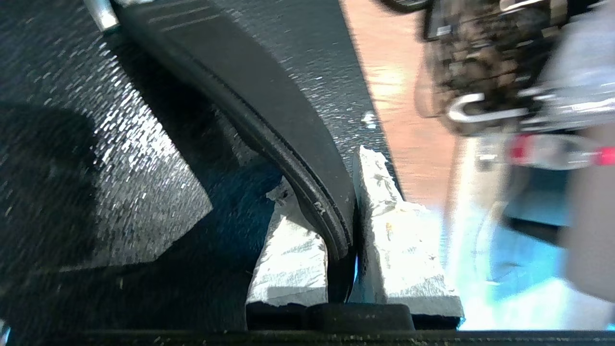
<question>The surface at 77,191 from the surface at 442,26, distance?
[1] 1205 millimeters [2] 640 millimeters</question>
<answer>[2] 640 millimeters</answer>
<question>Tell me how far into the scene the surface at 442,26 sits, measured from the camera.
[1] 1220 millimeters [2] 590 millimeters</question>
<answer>[2] 590 millimeters</answer>
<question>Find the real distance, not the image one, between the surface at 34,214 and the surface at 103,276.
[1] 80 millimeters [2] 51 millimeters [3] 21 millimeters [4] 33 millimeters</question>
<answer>[2] 51 millimeters</answer>
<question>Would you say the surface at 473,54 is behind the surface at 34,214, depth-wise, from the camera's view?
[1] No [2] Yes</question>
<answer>[2] Yes</answer>
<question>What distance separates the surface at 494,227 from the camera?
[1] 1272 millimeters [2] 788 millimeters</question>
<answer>[2] 788 millimeters</answer>
